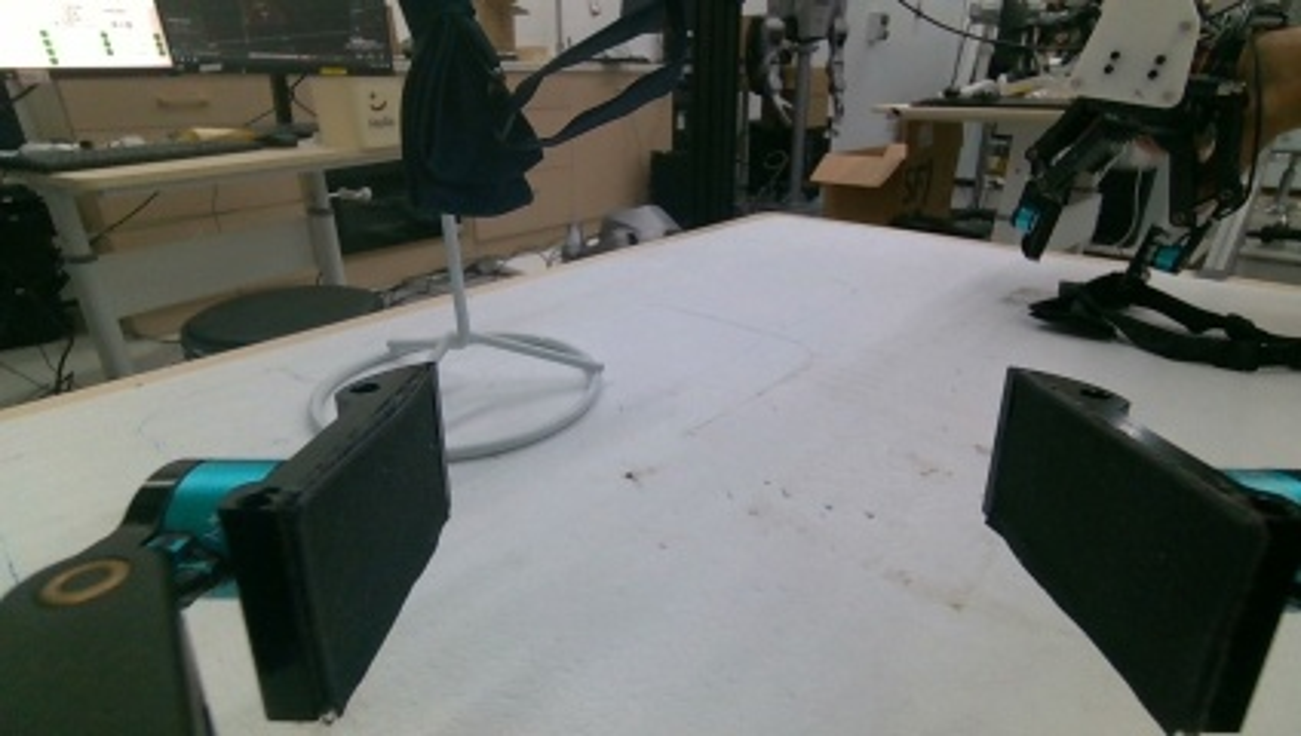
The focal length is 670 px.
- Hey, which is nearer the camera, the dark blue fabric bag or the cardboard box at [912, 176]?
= dark blue fabric bag
